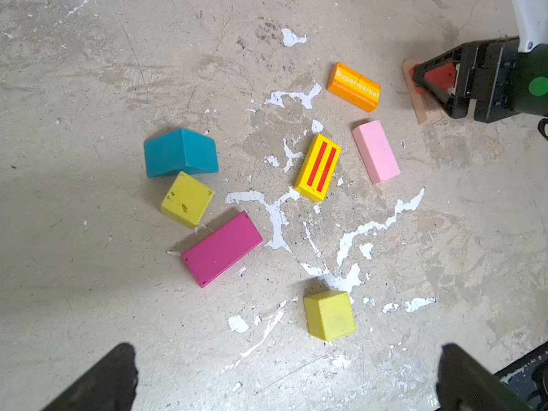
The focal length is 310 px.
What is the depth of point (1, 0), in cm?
24.1
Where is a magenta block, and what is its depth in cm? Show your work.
Position in the image: (226, 246)
Endpoints: (191, 272), (254, 227)
Apparent span = √((254 − 191)² + (272 − 227)²) = 77 px
Physical span ≈ 5.9 cm
Depth = focal length × physical span / apparent span = 310 × 5.9 / 77 = 23.8 cm
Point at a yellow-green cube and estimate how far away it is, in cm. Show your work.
Position in the image: (329, 318)
Endpoints: (307, 320), (352, 310)
Apparent span = √((352 − 307)² + (320 − 310)²) = 46 px
Physical span ≈ 3.8 cm
Depth = focal length × physical span / apparent span = 310 × 3.8 / 46 = 25.6 cm
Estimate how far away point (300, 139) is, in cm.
31.3
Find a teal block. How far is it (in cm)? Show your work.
Position in the image: (180, 151)
Endpoints: (145, 155), (215, 149)
Apparent span = √((215 − 145)² + (155 − 149)²) = 70 px
Physical span ≈ 5.7 cm
Depth = focal length × physical span / apparent span = 310 × 5.7 / 70 = 25.2 cm
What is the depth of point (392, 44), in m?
0.39
